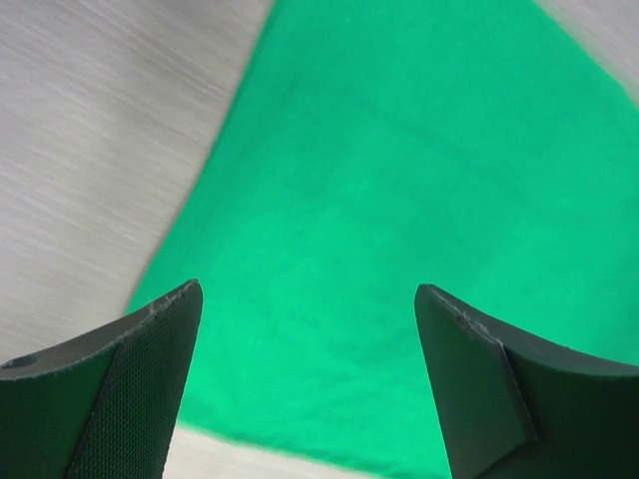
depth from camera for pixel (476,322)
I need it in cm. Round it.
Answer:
About 10 centimetres
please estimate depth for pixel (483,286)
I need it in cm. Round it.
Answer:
About 38 centimetres
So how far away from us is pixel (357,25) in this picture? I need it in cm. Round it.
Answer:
About 29 centimetres
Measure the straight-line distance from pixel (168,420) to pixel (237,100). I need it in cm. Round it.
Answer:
About 23 centimetres
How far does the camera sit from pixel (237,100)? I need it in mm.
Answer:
About 287 millimetres
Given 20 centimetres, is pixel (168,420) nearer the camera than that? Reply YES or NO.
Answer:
YES
